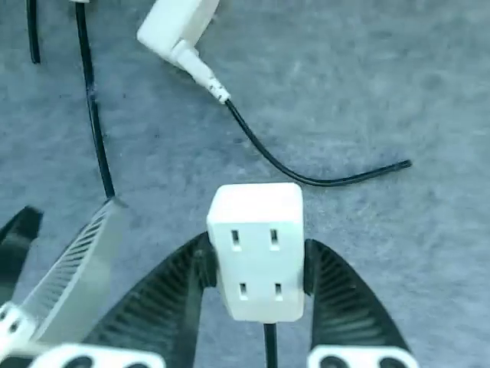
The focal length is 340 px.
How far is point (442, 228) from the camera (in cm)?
20.4
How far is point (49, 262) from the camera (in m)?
0.248
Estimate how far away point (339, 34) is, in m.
0.197
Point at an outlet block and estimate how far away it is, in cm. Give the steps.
Location: (254, 264)
Edge pixels: (253, 183), (258, 321)
Size in pixels = √((258 - 253)² + (321 - 183)²) = 138 px
Real size ≈ 5.3 cm
Distance = focal length × real size / size in pixels = 340 × 5.3 / 138 = 13.1 cm
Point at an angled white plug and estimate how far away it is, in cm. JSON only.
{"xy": [177, 26], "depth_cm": 19.5}
